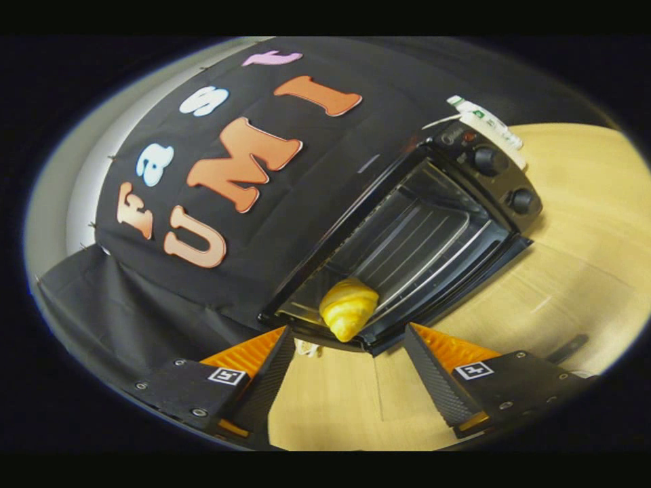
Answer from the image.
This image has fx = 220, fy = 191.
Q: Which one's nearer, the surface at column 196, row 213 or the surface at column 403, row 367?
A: surface at column 403, row 367
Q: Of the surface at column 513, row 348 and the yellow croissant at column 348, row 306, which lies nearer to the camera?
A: surface at column 513, row 348
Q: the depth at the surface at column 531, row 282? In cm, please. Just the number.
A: 15
